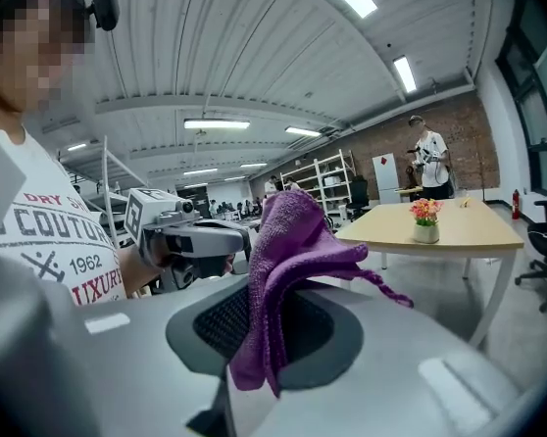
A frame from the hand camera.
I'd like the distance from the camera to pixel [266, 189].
537.1 cm
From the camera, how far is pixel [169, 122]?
224.9 cm
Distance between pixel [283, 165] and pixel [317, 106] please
313.0 cm
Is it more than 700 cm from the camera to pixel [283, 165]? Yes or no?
no
